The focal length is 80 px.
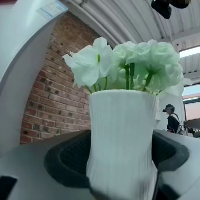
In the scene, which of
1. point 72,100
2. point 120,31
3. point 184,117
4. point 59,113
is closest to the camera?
point 59,113

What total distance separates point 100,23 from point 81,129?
154.2 cm

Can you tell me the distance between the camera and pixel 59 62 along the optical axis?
2.464 ft

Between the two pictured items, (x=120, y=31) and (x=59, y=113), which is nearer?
(x=59, y=113)

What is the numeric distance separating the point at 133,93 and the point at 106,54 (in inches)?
1.71

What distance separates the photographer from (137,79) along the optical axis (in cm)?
6.1

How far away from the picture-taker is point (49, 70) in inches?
27.23

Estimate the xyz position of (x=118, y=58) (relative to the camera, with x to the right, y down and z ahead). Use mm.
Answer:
(15, -38, 62)

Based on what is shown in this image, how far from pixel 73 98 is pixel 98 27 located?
4.207ft

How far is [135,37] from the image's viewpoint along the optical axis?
1.30m

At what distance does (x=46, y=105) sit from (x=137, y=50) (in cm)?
80.7

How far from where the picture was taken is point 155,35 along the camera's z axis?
108.6 cm

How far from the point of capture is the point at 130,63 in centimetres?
5.8

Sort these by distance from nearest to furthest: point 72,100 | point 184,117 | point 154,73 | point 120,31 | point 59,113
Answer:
point 154,73
point 59,113
point 72,100
point 120,31
point 184,117

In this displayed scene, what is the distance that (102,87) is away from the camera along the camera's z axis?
73 mm

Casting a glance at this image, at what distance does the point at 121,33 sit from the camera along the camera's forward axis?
1.09 m

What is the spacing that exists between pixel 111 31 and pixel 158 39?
1198 mm

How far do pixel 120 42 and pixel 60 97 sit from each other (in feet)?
4.51

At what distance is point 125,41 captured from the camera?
1175mm

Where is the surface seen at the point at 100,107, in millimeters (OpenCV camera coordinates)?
(0, 6, 63)

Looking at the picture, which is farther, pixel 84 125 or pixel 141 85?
pixel 84 125

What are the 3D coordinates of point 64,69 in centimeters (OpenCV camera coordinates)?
(-39.0, -31.8, 79.0)
